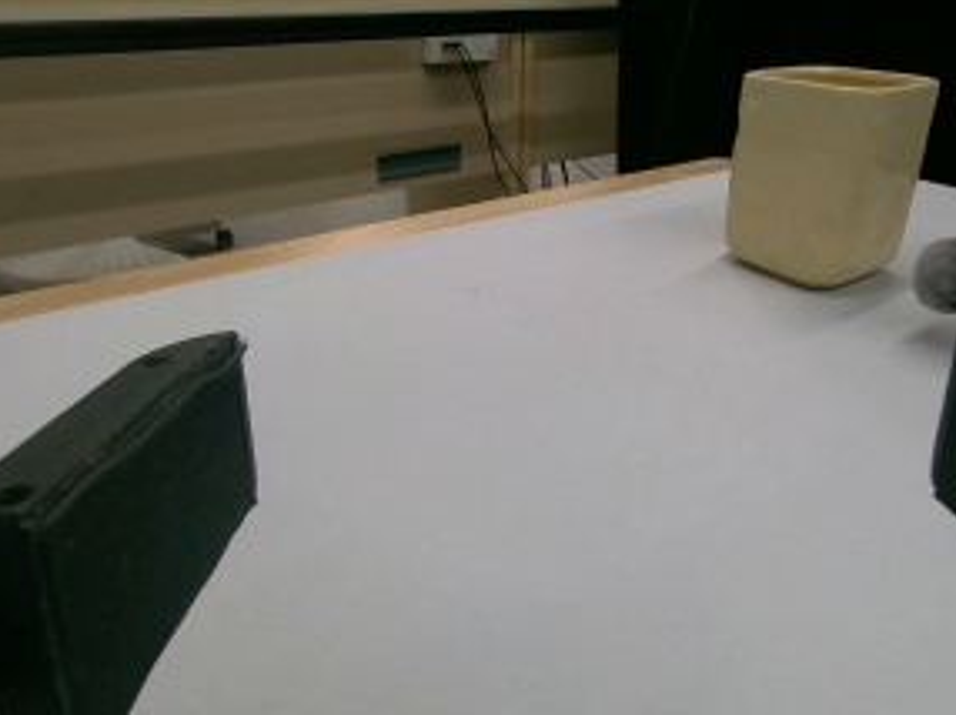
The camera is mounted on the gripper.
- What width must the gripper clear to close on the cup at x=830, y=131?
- 9.7 cm
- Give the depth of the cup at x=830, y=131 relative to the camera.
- 36.4 cm
